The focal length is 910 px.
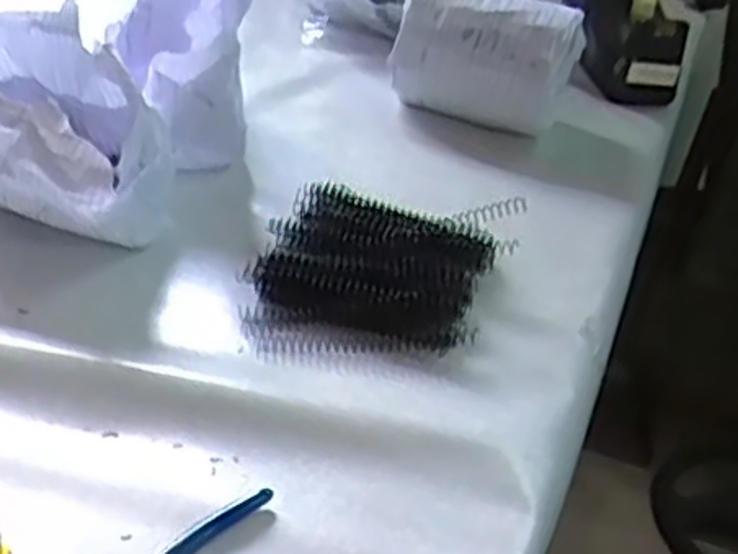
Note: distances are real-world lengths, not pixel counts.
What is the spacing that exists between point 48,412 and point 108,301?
0.14m

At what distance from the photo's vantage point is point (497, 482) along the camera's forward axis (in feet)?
1.86

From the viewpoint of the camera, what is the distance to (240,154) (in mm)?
833

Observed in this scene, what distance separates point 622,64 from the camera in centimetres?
106.4

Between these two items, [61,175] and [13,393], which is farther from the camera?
[61,175]

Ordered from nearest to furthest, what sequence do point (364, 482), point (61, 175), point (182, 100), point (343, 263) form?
point (364, 482) < point (61, 175) < point (343, 263) < point (182, 100)

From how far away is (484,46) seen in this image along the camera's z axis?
3.186 ft

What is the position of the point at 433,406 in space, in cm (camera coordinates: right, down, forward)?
(4.3, 8.7, 60.9)

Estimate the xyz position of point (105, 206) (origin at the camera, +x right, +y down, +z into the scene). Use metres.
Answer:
(-0.181, -0.048, 0.616)

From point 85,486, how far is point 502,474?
0.843 feet

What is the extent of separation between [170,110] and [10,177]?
0.17 m

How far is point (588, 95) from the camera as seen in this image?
1100 mm

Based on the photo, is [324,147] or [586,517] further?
[586,517]

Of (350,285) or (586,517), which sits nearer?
(350,285)

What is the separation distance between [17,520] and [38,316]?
0.693 feet

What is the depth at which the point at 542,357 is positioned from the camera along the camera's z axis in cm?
68.0

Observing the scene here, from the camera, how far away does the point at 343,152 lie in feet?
3.13

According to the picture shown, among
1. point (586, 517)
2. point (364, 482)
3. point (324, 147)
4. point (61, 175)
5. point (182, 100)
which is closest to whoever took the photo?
point (364, 482)

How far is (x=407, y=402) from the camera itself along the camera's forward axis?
60.7cm

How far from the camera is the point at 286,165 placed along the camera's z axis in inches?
34.29

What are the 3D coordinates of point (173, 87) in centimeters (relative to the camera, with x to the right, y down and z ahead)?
(-16.4, -15.8, 76.4)

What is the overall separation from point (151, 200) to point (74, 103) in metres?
0.12

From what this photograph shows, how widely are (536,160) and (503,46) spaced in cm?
12.3
